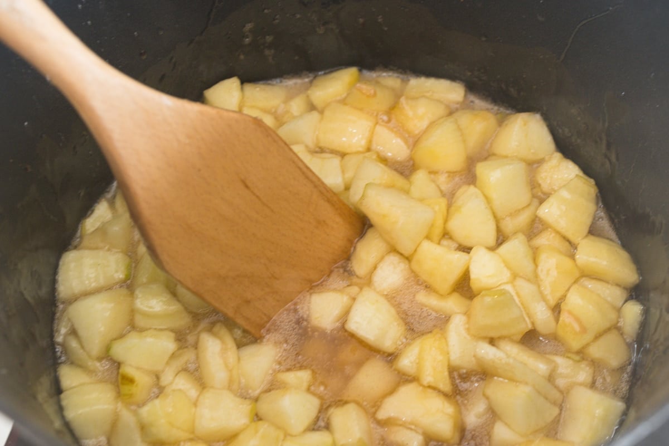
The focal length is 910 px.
The pale apple cube at <514, 371> length in mm?
31 millimetres
